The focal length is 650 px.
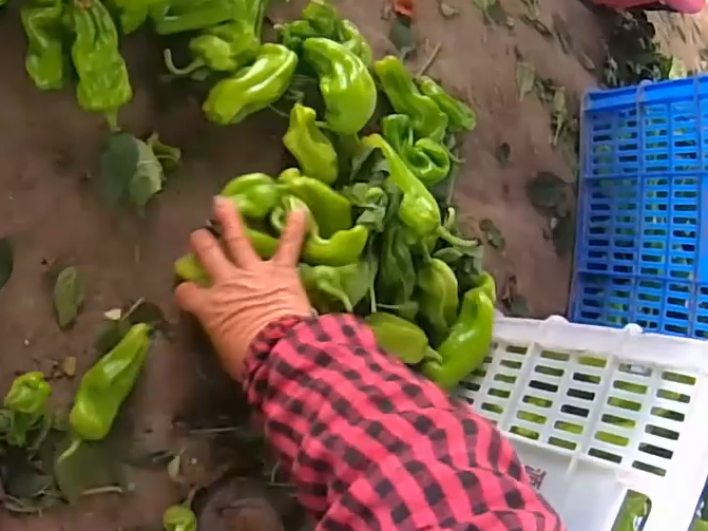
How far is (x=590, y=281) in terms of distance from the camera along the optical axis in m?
0.840

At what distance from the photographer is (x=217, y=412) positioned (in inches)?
21.98

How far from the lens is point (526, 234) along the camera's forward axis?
2.660 feet

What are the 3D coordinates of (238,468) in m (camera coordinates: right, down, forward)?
(-0.099, 0.181, 0.555)

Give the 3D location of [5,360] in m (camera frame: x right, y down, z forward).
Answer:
(-0.281, 0.074, 0.468)

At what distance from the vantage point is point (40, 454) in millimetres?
473

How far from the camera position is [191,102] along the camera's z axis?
22.73 inches

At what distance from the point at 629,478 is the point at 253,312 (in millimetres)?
328

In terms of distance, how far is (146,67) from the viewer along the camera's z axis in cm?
52.0

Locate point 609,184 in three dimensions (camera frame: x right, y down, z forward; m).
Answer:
(0.363, -0.120, 0.849)

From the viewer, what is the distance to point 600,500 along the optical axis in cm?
47.5

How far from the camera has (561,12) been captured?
88.0 cm

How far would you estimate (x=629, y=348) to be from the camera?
54.5 cm
